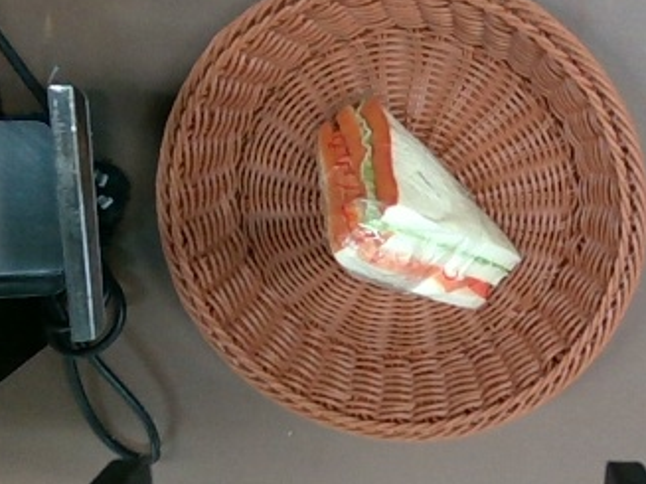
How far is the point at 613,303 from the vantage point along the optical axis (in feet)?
1.462

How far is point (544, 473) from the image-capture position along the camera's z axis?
0.550 metres

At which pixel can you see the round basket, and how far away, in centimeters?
(230,80), 46.7 centimeters

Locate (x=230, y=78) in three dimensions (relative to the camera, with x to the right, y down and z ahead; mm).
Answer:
(-54, -97, 466)

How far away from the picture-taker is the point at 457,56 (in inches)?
18.21

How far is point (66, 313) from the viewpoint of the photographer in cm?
54.3

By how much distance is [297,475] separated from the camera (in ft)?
1.949

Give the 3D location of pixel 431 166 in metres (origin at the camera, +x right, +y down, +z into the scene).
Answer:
(0.062, -0.043, 0.432)

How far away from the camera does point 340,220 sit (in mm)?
397

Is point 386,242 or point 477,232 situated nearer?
point 386,242

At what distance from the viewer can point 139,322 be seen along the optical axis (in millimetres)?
581

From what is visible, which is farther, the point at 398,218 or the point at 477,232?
the point at 477,232

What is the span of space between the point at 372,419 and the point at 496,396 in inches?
3.30

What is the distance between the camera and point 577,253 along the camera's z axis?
475 millimetres

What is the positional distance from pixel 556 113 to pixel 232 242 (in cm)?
22.8

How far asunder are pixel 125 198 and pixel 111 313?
8.9 cm

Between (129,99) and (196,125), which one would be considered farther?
(129,99)

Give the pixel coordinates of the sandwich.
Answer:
(405, 210)

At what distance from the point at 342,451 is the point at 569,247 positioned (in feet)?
0.760
